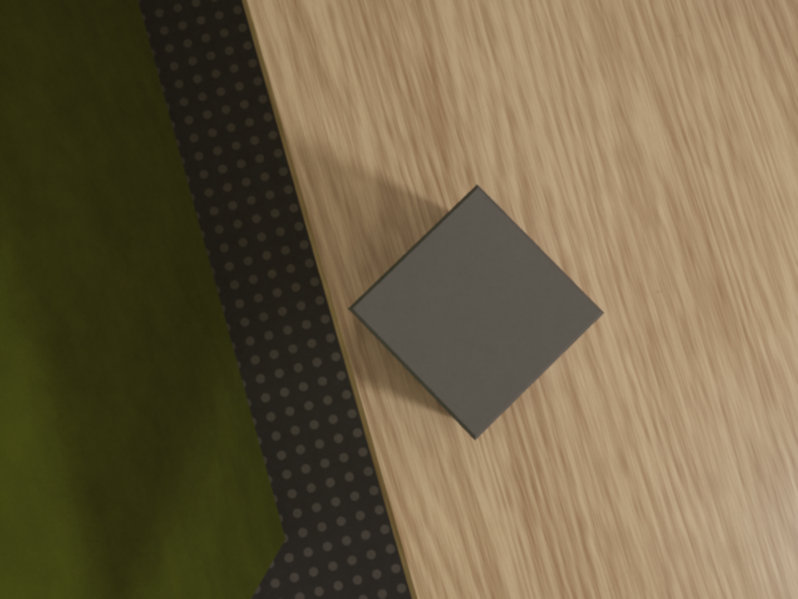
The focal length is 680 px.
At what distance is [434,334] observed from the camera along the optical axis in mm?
191

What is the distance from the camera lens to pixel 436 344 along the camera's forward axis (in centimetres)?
19.0

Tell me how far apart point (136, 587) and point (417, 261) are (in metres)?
0.403

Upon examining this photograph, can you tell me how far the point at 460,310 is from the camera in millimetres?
191

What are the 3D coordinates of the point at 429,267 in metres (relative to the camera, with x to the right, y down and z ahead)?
(0.009, -0.009, 0.192)

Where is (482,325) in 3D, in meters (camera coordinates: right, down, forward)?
(0.023, 0.007, 0.191)

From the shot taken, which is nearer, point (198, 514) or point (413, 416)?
point (413, 416)

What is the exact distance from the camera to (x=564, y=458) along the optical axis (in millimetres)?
239

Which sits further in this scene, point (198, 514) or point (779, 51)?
point (198, 514)

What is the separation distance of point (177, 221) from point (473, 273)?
28.98 inches

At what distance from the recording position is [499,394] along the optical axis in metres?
0.190

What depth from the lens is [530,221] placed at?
0.244 meters

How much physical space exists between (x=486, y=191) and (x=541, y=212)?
0.069ft

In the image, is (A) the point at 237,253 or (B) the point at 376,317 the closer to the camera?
(B) the point at 376,317

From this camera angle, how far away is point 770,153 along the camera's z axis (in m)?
0.246

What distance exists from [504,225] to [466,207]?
0.012 m

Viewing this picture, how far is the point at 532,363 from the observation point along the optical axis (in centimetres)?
19.0
